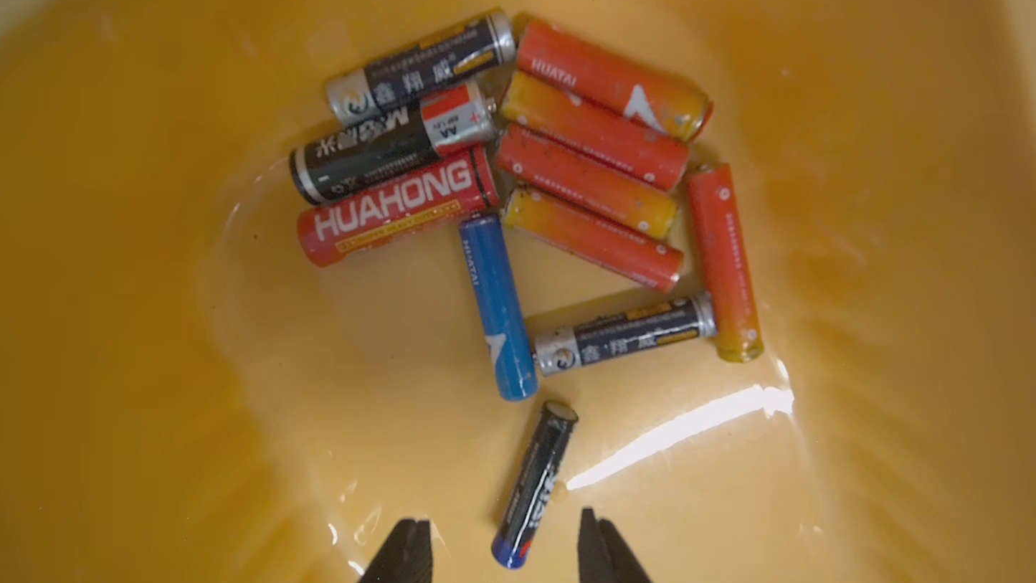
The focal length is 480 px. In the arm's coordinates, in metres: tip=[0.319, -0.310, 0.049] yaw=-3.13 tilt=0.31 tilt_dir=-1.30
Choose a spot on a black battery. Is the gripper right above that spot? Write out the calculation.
Black battery: at (551, 434)
Going straight down, the gripper lands at: (520, 442)
Gap right in the image ≈ 0.008 m
Gap up in the image ≈ 0.004 m
Image right, in the arm's axes = (cos(yaw), sin(yaw)) = (cos(-3.13), sin(-3.13)) = (-1.000, -0.012)
Image up, in the arm's axes = (-sin(yaw), cos(yaw)) = (0.012, -1.000)
Move = gap right · image right + gap up · image up = 0.008 · (-1.000, -0.012) + 0.004 · (0.012, -1.000) = (-0.008, -0.004) m
New position = tip + move = (0.319, -0.310) + (-0.008, -0.004) = (0.311, -0.314) m
Distance to move = √((-0.008)² + (-0.004)²) = 0.009 m
Lined up (within 0.02 m)? 0.009 < 0.02, so yes
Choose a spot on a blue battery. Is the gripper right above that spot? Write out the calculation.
Blue battery: at (480, 231)
Going straight down, the gripper lands at: (520, 442)
Gap right in the image ≈ -0.009 m
Gap up in the image ≈ 0.052 m
Image right, in the arm's axes = (cos(yaw), sin(yaw)) = (cos(-3.13), sin(-3.13)) = (-1.000, -0.012)
Image up, in the arm's axes = (-sin(yaw), cos(yaw)) = (0.012, -1.000)
Move = gap right · image right + gap up · image up = -0.009 · (-1.000, -0.012) + 0.052 · (0.012, -1.000) = (0.010, -0.052) m
New position = tip + move = (0.319, -0.310) + (0.010, -0.052) = (0.329, -0.362) m
Distance to move = √(0.010² + (-0.052)²) = 0.053 m
Lined up (within 0.02 m)? 0.053 ≥ 0.02, so no
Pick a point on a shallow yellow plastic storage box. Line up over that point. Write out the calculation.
Shallow yellow plastic storage box: at (164, 416)
Going straight down, the gripper lands at: (520, 442)
Gap right in the image ≈ -0.080 m
Gap up in the image ≈ 0.014 m
Image right, in the arm's axes = (cos(yaw), sin(yaw)) = (cos(-3.13), sin(-3.13)) = (-1.000, -0.012)
Image up, in the arm's axes = (-sin(yaw), cos(yaw)) = (0.012, -1.000)
Move = gap right · image right + gap up · image up = -0.080 · (-1.000, -0.012) + 0.014 · (0.012, -1.000) = (0.080, -0.013) m
New position = tip + move = (0.319, -0.310) + (0.080, -0.013) = (0.399, -0.323) m
Distance to move = √(0.080² + (-0.013)²) = 0.081 m
Lined up already (within 0.02 m)? 0.081 ≥ 0.02, so no
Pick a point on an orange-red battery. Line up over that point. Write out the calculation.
Orange-red battery: at (709, 181)
Going straight down, the gripper lands at: (520, 442)
Gap right in the image ≈ 0.042 m
Gap up in the image ≈ 0.064 m
Image right, in the arm's axes = (cos(yaw), sin(yaw)) = (cos(-3.13), sin(-3.13)) = (-1.000, -0.012)
Image up, in the arm's axes = (-sin(yaw), cos(yaw)) = (0.012, -1.000)
Move = gap right · image right + gap up · image up = 0.042 · (-1.000, -0.012) + 0.064 · (0.012, -1.000) = (-0.041, -0.065) m
New position = tip + move = (0.319, -0.310) + (-0.041, -0.065) = (0.278, -0.375) m
Distance to move = √((-0.041)² + (-0.065)²) = 0.077 m
Lined up already (within 0.02 m)? 0.077 ≥ 0.02, so no
